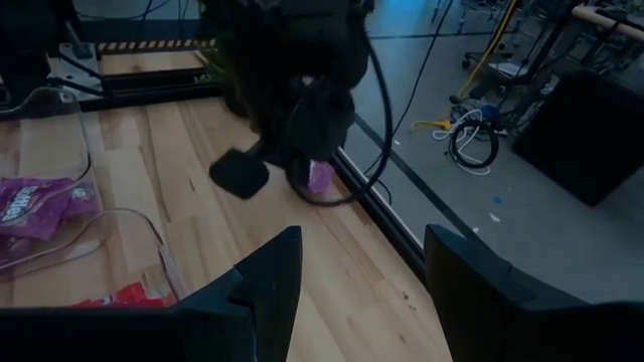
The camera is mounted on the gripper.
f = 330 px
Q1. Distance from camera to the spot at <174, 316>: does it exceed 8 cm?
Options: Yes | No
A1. No

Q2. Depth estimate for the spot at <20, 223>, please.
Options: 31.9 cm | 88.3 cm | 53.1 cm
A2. 31.9 cm

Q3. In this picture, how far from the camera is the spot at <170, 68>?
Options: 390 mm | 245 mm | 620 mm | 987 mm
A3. 620 mm

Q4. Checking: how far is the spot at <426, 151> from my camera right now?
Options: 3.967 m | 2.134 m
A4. 2.134 m

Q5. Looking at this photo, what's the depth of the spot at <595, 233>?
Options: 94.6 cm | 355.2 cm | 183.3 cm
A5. 183.3 cm

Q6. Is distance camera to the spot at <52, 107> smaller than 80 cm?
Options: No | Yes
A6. Yes

